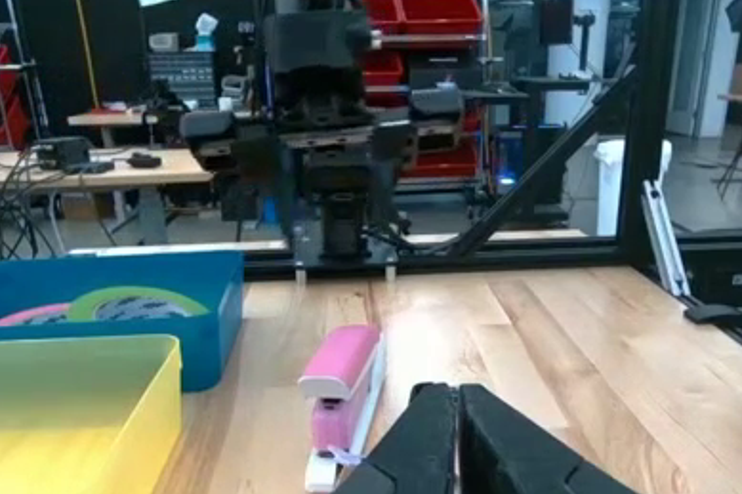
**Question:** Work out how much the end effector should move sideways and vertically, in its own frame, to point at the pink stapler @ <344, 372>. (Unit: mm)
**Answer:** It's 43 millimetres left and 96 millimetres down.

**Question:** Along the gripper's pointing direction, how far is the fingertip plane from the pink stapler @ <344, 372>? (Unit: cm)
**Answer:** Approx. 21.6 centimetres.

